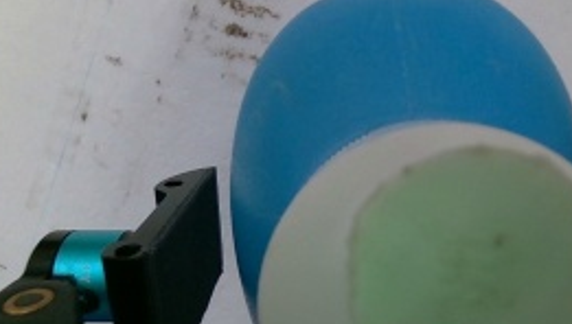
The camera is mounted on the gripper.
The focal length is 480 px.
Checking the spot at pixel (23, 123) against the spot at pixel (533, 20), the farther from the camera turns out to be the spot at pixel (23, 123).
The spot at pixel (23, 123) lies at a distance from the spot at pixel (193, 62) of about 4 inches.
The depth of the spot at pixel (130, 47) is 9 inches.
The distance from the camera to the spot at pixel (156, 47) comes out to 9 inches.
